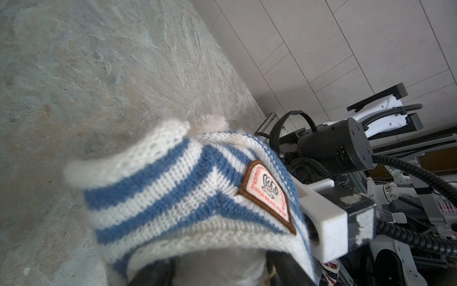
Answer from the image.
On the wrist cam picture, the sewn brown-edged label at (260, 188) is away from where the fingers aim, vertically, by 4 centimetres up.
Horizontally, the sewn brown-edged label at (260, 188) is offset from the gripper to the right.
